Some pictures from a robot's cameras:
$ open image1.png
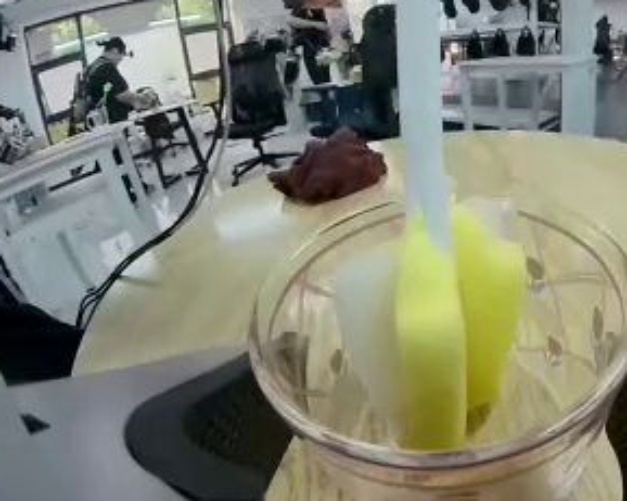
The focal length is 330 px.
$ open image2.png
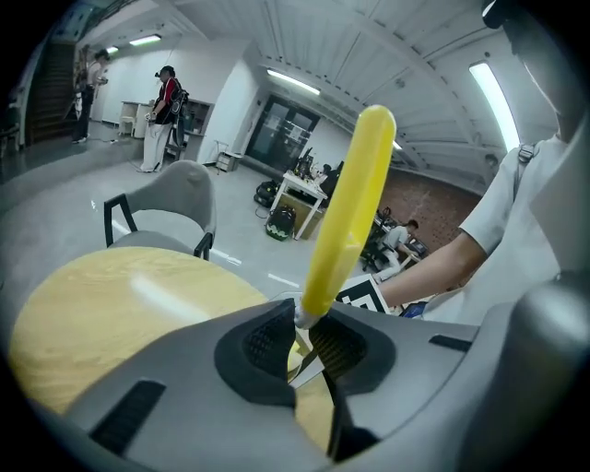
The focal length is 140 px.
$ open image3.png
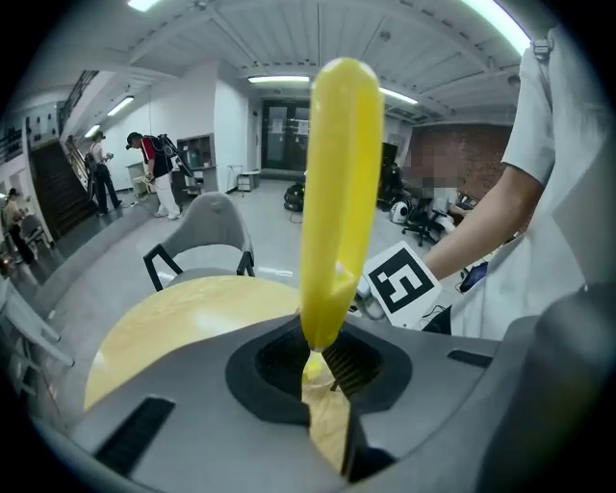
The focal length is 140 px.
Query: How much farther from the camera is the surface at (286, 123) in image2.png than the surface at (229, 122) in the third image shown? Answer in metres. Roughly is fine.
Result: 1.6
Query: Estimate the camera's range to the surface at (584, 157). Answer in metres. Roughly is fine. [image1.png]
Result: 0.3
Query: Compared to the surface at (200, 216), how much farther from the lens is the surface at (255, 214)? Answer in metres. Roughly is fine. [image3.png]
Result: 1.8
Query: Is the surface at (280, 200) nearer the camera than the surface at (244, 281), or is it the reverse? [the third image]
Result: surface at (244, 281)
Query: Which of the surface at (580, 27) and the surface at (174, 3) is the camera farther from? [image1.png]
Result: surface at (174, 3)
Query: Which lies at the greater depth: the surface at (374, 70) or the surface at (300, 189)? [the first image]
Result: surface at (374, 70)
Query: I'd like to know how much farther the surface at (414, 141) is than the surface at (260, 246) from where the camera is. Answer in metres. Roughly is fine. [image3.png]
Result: 1.9
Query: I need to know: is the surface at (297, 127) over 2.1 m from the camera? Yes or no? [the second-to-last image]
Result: yes
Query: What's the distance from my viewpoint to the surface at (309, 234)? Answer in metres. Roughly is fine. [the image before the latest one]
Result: 2.2
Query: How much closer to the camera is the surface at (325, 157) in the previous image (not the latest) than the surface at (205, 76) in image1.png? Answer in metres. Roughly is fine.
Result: 1.0
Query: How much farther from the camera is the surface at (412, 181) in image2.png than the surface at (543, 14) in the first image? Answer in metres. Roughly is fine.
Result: 1.6
